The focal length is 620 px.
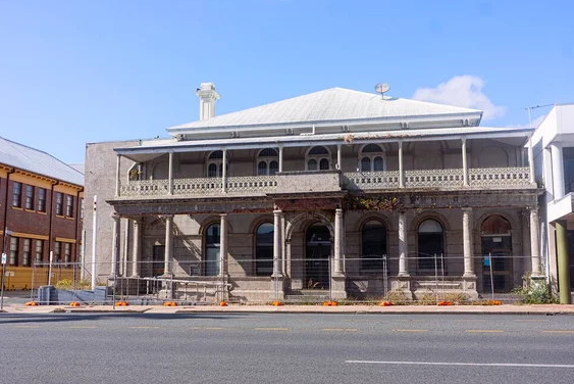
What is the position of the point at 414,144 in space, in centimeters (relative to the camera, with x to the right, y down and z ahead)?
(578, -215, 2835)

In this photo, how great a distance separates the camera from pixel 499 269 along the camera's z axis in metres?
26.8

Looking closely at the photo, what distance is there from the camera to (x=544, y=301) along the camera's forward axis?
23.3 meters

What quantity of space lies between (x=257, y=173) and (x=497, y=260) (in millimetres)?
11605

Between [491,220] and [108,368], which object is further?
[491,220]

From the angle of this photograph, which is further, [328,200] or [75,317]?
[328,200]

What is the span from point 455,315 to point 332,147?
12.3m

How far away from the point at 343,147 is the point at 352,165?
97cm

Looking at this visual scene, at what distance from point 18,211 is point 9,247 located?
2.38 metres

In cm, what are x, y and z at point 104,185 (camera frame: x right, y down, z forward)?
(-991, -36, 3374)

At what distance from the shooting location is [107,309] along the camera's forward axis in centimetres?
2222

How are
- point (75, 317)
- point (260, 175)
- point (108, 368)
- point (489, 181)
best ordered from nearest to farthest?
point (108, 368) < point (75, 317) < point (489, 181) < point (260, 175)

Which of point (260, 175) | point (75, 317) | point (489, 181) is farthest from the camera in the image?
point (260, 175)

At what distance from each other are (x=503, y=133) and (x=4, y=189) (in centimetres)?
2904

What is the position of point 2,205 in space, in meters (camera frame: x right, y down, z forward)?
(-17.33, 0.84, 37.79)

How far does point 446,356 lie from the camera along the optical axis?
30.9 ft

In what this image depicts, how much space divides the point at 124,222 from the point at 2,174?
11900mm

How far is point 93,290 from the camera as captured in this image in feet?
87.3

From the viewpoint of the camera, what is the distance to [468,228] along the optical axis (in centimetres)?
2524

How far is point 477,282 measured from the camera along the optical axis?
26290mm

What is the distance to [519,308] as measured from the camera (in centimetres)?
2019

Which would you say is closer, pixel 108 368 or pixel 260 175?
pixel 108 368

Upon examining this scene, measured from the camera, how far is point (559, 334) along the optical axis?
39.8 feet
